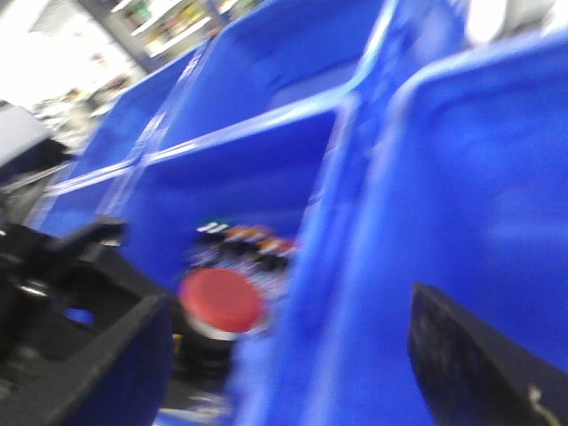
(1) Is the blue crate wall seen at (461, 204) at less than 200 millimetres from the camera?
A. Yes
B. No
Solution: B.
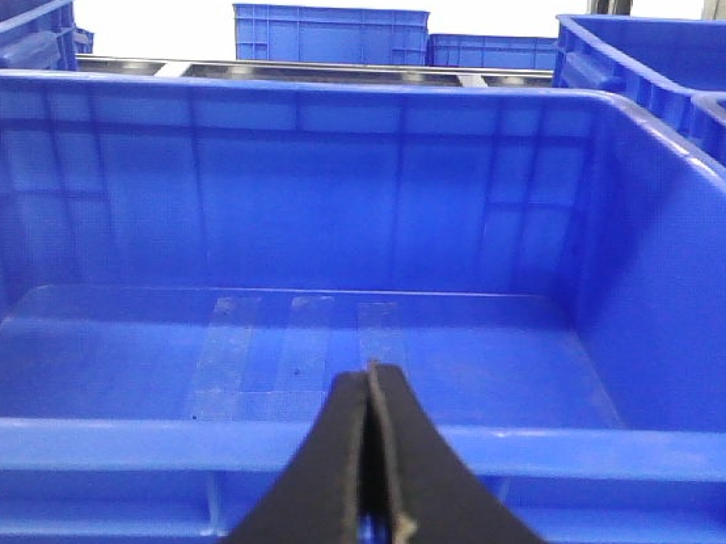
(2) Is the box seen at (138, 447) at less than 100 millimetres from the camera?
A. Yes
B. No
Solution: B.
